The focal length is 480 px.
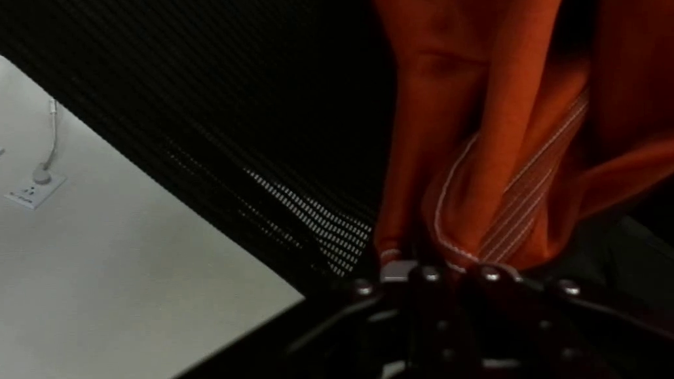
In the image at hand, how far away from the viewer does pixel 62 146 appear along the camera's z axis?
1.236 m

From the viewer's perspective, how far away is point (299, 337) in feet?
0.329

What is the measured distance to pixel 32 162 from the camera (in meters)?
1.171

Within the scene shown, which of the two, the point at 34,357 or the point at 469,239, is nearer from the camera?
the point at 469,239

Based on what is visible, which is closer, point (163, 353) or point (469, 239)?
point (469, 239)

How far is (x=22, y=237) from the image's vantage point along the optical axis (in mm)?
1033

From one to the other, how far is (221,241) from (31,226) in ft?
1.354

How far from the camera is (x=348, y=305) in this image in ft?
0.367

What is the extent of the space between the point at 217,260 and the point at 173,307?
6.42 inches

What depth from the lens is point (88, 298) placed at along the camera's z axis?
0.997 m

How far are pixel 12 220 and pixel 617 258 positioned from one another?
1.199 m

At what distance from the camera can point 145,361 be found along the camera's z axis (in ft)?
3.132

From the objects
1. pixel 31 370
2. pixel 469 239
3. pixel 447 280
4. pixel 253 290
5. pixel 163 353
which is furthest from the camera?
pixel 253 290

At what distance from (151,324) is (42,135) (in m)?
0.594

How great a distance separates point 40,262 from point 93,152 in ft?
1.168

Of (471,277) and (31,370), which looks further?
(31,370)

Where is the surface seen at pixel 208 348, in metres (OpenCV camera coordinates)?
(-0.274, 0.341, 1.022)

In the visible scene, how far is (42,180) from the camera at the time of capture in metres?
1.146

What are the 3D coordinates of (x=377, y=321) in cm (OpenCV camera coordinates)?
(1.0, 3.3, 11.9)

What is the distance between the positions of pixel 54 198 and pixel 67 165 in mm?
113

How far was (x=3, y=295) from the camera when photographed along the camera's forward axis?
940 millimetres

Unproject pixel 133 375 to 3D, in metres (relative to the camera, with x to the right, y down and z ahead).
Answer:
(-0.393, 0.361, 0.929)

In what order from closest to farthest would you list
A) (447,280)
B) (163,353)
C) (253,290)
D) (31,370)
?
(447,280)
(31,370)
(163,353)
(253,290)
